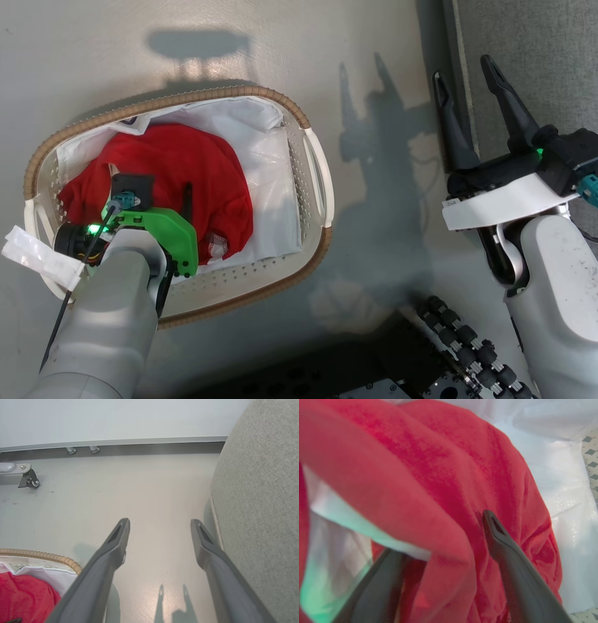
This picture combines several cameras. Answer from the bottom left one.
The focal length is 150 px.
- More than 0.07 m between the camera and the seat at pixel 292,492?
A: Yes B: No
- A: Yes
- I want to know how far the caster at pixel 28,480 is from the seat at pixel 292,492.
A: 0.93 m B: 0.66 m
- B: 0.66 m
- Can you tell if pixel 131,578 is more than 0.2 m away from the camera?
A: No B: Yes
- B: Yes
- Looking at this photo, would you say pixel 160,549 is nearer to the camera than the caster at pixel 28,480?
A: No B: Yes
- B: Yes
